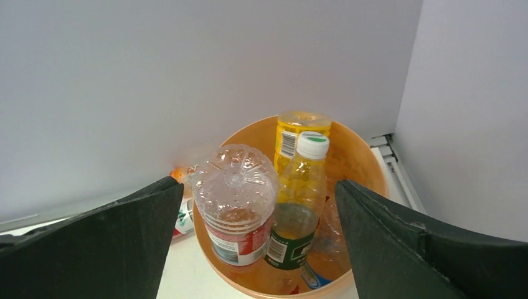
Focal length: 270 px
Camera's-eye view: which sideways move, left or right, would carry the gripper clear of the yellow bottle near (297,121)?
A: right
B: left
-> B
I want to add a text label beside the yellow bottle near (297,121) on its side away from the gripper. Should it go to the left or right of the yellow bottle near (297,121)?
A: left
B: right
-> B
